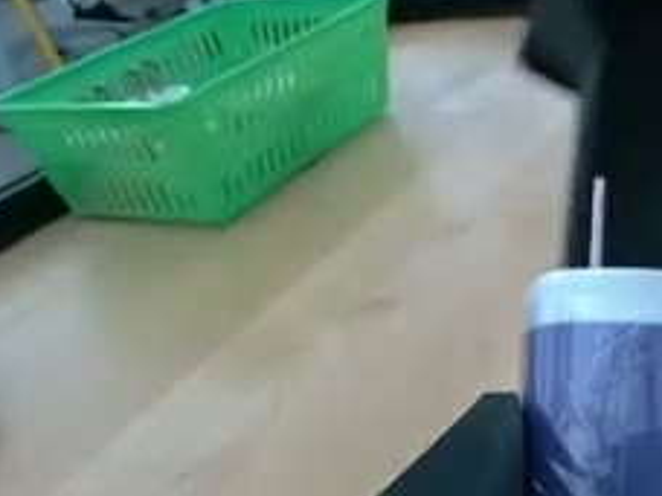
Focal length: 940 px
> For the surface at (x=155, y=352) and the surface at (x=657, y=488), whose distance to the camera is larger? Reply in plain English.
The surface at (x=155, y=352) is farther.
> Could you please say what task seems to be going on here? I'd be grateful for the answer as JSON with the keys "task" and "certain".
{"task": "possibly handling the purple-blue and white object by the gripper, perhaps to move it to or from the green basket", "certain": false}
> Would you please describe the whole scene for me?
The view looks down on a pale wooden surface, with a green slotted plastic basket towards the upper left. At the lower right, next to a dark gripper part, is a purple-blue object with a white top and a thin pale strip sticking up from it. Another dark shape runs down the right side, and the image is rather blurry.
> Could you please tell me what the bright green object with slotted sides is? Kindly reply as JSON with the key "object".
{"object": "plastic basket"}
